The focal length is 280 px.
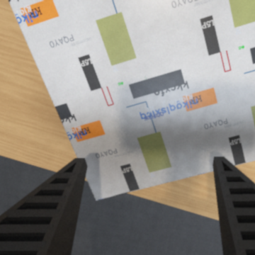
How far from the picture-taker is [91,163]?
6.91 inches

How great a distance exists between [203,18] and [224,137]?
0.220 feet

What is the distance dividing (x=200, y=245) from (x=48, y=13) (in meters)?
0.210

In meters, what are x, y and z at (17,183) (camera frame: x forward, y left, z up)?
(0.240, 0.089, -0.045)

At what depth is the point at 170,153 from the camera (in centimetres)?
16.5

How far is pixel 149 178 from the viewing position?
17.3cm

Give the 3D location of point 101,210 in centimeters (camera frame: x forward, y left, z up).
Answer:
(23.7, 2.1, -7.0)

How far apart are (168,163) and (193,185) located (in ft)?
0.201

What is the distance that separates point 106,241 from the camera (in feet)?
0.812

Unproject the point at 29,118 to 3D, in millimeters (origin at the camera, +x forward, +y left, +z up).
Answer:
(219, 72, 7)

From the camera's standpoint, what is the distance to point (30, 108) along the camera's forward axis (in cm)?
21.6

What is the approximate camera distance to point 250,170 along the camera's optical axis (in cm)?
20.5

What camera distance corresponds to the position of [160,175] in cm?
17.1

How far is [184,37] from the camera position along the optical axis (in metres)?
0.142

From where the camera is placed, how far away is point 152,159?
168 mm

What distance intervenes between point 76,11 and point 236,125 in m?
0.107
